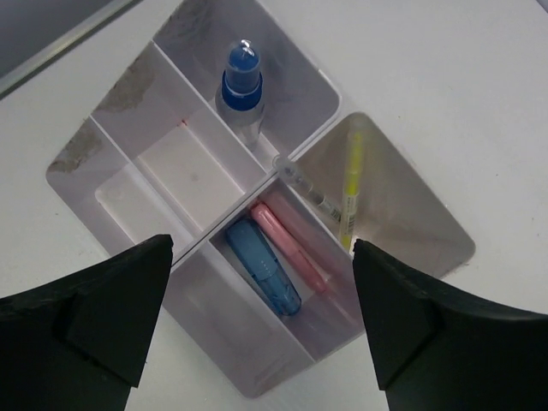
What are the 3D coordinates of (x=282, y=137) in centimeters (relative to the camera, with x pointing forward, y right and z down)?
(24.3, 0.6, -5.1)

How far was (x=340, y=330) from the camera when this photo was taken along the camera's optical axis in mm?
196

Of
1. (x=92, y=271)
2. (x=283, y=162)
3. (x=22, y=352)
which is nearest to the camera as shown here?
(x=22, y=352)

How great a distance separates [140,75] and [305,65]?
3.73 inches

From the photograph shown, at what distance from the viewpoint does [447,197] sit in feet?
1.013

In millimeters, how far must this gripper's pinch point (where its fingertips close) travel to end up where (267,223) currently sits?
106

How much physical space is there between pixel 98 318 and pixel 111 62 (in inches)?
10.32

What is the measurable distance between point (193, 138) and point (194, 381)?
0.643 ft

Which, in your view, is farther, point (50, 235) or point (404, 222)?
point (50, 235)

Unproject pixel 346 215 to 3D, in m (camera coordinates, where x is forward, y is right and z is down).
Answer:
(0.218, 0.047, 0.004)

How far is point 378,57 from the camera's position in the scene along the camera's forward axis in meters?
0.316

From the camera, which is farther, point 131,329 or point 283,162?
point 283,162

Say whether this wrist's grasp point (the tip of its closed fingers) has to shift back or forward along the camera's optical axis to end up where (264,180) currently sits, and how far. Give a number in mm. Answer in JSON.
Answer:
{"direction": "forward", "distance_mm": 21}

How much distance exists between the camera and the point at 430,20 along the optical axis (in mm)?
328

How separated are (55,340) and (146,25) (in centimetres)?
29.4

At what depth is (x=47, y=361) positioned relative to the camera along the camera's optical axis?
70 millimetres

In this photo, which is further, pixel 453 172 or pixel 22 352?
pixel 453 172

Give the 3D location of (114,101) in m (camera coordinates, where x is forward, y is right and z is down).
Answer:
(0.191, -0.091, -0.061)

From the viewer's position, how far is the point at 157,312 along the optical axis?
133 mm

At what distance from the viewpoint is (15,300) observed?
0.256 feet

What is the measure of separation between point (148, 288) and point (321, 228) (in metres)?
0.091

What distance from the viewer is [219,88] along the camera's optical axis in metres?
0.193

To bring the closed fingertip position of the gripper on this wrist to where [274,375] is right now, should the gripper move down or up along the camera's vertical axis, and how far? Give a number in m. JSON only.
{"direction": "down", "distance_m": 0.087}

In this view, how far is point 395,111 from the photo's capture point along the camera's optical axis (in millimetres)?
312

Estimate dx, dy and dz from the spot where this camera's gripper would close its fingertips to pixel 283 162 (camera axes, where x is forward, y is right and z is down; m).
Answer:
(0.009, 0.011, -0.038)

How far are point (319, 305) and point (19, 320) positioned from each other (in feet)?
0.702

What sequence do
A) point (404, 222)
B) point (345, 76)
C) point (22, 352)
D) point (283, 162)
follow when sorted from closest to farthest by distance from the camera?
point (22, 352)
point (283, 162)
point (404, 222)
point (345, 76)
